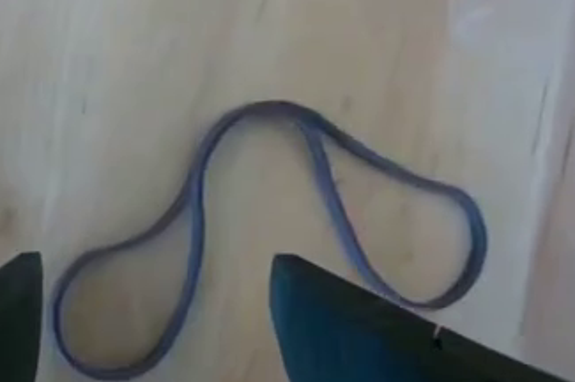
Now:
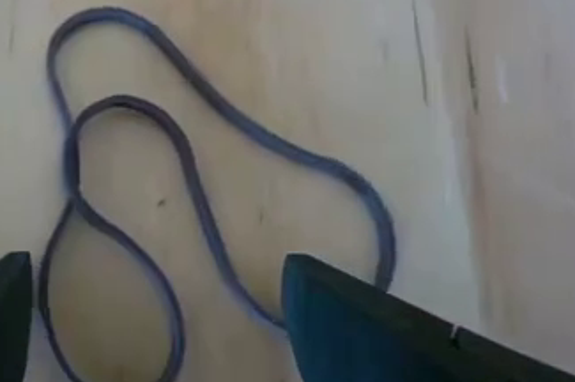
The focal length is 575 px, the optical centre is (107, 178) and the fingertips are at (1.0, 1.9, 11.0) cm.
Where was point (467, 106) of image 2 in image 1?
[557, 171]
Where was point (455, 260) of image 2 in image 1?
[513, 288]
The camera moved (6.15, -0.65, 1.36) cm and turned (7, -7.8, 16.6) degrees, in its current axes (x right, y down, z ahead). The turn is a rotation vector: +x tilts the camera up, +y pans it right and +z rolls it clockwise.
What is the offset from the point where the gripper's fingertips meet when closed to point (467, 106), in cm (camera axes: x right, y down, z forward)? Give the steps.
Match in image 1: (557, 171)
Lens distortion: small
Corrected for the turn = (557, 171) rotated by (-7, 7.8, -16.6) degrees = (680, 88)
Disparity in x = 680 - 467 = 213 px
Pixels from centre = 680 - 107 = 573 px
Depth = (focal length * move right - pixels from centre * move ahead) / disparity = (575 * 6.15 - 573 * 1.36) / 213 = (3536.25 - 779.28) / 213 = 2756.97 / 213 = 12.9 cm
Right of the camera = (x - centre x) * depth / focal length = (467 - 107) * 12.9 / 575 = 8.1 cm
Down from the camera = (y - centre y) * depth / focal length = (106 - 178) * 12.9 / 575 = -1.6 cm
From the fingertips = (right, down, depth) - fingertips = (8.1, -1.6, 12.9) - (1.0, 1.9, 11.0) = (7.1, -3.5, 1.9) cm
Would the fingertips close on that exact spot? no
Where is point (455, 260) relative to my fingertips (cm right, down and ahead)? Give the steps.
Match in image 1: (513, 288)
Lens distortion: small
Corrected for the turn = (513, 288) rotated by (-7, 7.8, -16.6) degrees = (681, 228)
Disparity in x = 681 - 455 = 226 px
Pixels from centre = 681 - 107 = 574 px
Depth = (focal length * move right - pixels from centre * move ahead) / disparity = (575 * 6.15 - 574 * 1.36) / 226 = (3536.25 - 780.64) / 226 = 2755.61 / 226 = 12.2 cm
Right of the camera = (x - centre x) * depth / focal length = (455 - 107) * 12.2 / 575 = 7.4 cm
Down from the camera = (y - centre y) * depth / focal length = (260 - 178) * 12.2 / 575 = 1.7 cm
From the fingertips = (right, down, depth) - fingertips = (7.4, 1.7, 12.2) - (1.0, 1.9, 11.0) = (6.4, -0.2, 1.2) cm
Would the fingertips close on that exact spot? no
